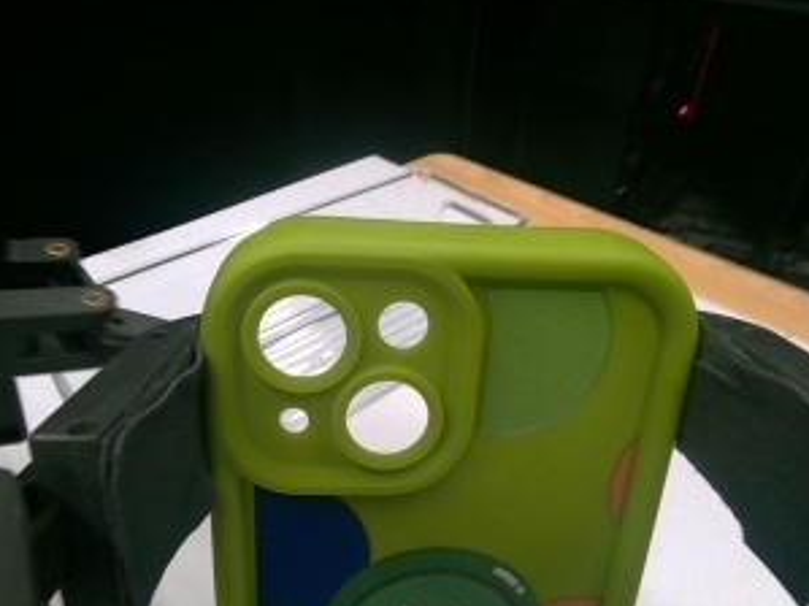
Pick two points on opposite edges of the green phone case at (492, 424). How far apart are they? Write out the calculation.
Physical size ≈ 6.7 cm
Edge pixels: (209, 424), (675, 424)
Apparent size = 675 - 209 = 466 px
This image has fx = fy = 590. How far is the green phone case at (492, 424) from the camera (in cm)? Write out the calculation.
Distance from the camera = focal length * physical size / apparent size = 590 * 6.7 / 466 = 8.5 cm
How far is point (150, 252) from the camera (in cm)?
44.5
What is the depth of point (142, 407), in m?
0.07
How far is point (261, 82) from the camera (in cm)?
99.7
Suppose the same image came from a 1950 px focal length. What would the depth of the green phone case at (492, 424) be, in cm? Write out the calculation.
Distance from the camera = focal length * physical size / apparent size = 1950 * 6.7 / 466 = 28.0 cm
